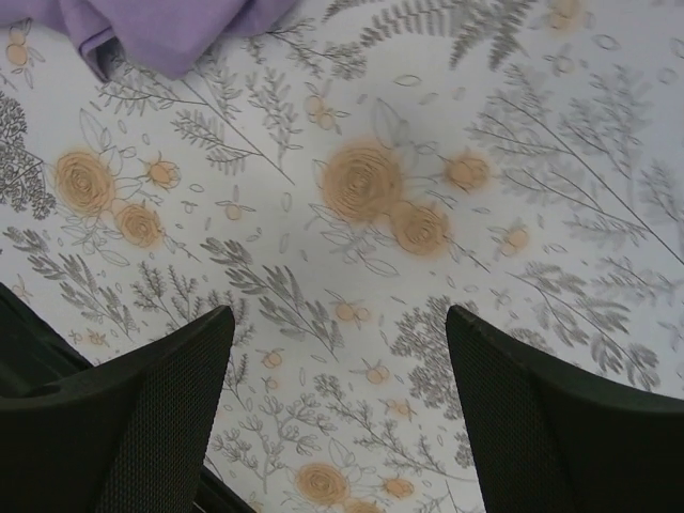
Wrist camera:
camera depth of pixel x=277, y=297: 26.1 cm
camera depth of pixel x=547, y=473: 7.6 cm
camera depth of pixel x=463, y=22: 19.7 cm
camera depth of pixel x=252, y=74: 22.0 cm
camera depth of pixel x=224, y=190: 24.3 cm
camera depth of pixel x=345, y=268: 24.7 cm
